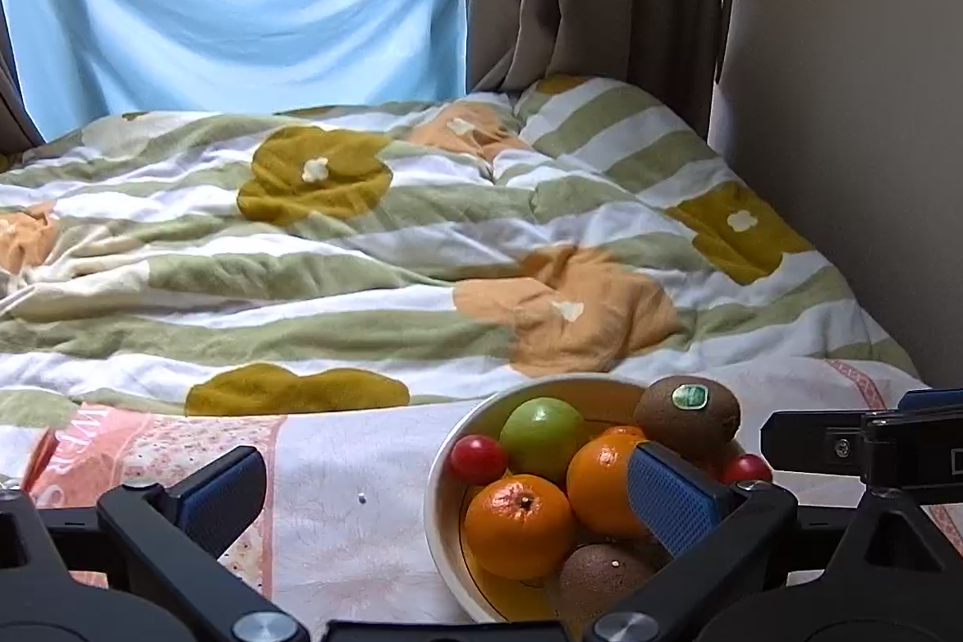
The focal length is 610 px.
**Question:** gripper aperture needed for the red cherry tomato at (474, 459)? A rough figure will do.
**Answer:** 3 centimeters

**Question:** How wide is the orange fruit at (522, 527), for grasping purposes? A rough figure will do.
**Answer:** 6 centimeters

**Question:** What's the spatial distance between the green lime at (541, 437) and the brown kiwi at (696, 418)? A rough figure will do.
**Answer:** 9 centimeters

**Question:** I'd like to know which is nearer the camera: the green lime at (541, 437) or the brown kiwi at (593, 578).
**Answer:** the brown kiwi

